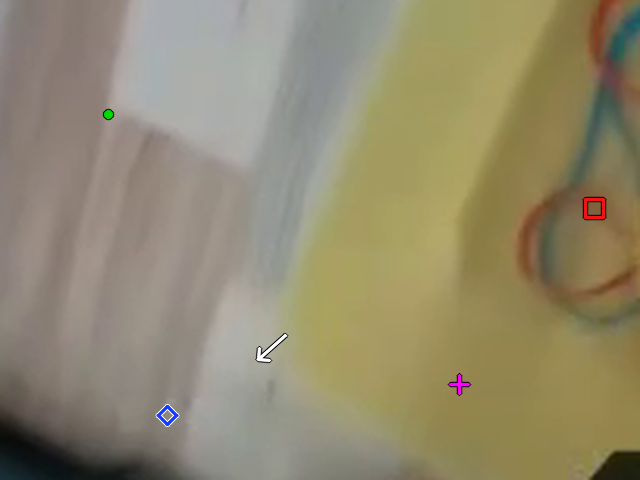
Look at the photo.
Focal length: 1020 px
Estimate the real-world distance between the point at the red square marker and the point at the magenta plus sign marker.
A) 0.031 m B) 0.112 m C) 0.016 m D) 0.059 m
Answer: D)
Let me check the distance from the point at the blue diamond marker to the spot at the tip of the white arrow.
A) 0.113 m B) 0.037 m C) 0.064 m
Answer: B)
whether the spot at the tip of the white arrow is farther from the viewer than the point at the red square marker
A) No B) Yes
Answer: B)
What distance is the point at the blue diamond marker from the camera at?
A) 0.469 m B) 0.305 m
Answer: B)
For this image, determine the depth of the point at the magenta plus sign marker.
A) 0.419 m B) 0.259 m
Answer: B)
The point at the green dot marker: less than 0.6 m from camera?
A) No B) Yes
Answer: B)
